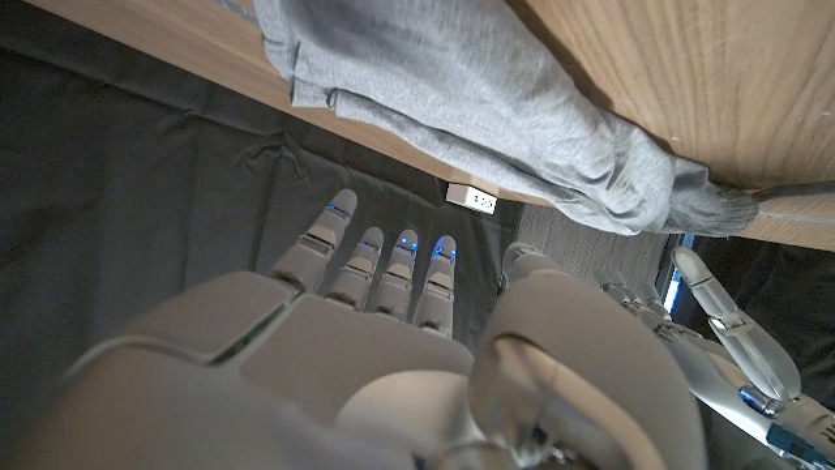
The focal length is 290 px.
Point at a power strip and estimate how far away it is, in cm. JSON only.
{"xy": [465, 196], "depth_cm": 75.7}
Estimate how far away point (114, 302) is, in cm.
38.8
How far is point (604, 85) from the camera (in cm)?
18.2
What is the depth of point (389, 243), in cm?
67.6
